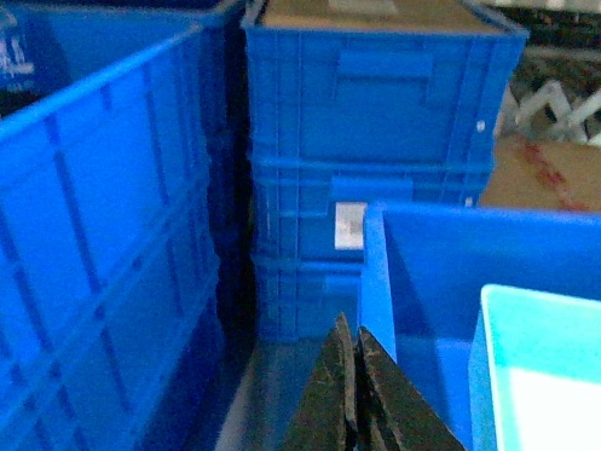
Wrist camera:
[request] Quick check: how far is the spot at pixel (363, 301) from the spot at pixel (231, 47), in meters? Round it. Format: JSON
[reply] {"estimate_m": 0.41}
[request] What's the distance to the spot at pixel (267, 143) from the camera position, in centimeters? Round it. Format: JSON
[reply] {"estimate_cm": 59}
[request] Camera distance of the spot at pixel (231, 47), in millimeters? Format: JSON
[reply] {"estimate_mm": 619}
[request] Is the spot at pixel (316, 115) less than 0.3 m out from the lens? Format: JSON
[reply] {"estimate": false}
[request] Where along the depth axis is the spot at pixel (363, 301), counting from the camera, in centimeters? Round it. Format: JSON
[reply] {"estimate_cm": 36}
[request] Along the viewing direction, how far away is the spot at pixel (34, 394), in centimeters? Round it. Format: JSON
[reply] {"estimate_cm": 31}
